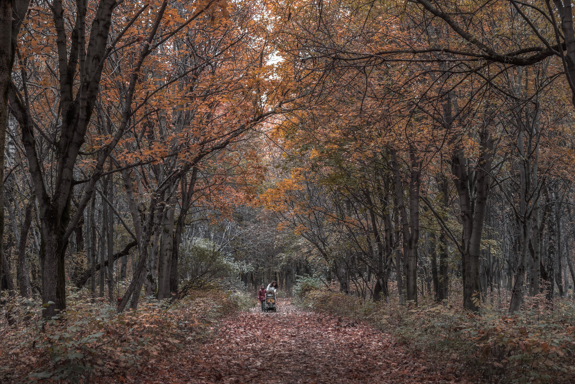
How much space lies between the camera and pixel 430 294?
1827cm

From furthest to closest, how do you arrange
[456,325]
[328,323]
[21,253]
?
[328,323] > [21,253] > [456,325]

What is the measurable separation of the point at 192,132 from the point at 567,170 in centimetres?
1120

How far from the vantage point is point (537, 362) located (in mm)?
4930

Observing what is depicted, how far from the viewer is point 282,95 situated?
28.5 feet

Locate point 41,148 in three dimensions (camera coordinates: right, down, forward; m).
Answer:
(-5.69, -1.00, 8.80)

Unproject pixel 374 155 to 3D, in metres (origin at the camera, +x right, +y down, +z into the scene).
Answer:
(3.16, -1.34, 13.84)

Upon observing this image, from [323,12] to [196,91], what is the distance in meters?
3.68

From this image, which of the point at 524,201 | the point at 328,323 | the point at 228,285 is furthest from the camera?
the point at 228,285

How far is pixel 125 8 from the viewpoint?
8445mm

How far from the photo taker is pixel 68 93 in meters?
5.50

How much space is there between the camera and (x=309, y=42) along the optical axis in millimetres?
7168

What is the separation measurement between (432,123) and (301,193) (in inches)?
433

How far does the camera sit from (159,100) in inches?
317

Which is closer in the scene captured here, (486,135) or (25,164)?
(486,135)

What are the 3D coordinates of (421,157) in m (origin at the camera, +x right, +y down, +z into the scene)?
(3.45, -0.88, 9.82)

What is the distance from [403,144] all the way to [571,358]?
18.8 ft

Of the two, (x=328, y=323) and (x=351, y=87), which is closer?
(x=351, y=87)

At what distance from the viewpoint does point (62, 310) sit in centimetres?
535

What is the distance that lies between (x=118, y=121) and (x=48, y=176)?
5.42m

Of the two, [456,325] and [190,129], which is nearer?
[456,325]

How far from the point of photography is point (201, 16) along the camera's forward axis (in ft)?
26.8

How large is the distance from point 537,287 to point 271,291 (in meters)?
14.0
